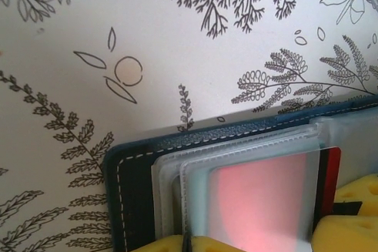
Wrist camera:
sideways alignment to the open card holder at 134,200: Left by 15 mm.
